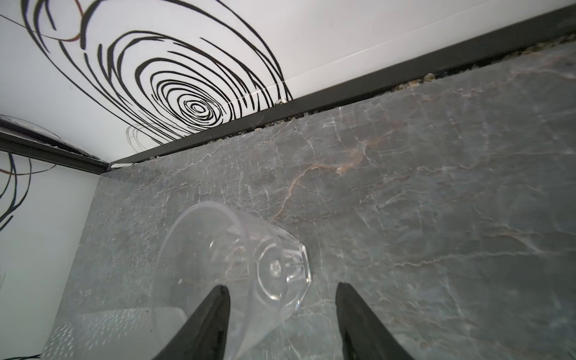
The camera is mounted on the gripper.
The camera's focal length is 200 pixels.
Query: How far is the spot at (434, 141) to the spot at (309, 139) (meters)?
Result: Approx. 0.102 meters
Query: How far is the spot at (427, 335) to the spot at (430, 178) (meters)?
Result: Approx. 0.092 meters
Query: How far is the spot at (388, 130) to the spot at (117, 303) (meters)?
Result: Approx. 0.429 meters
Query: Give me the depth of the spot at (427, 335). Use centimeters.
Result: Approx. 12.2 centimeters
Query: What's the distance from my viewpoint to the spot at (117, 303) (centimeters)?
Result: Approx. 30.9 centimeters
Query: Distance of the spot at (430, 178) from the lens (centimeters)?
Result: Approx. 14.2 centimeters
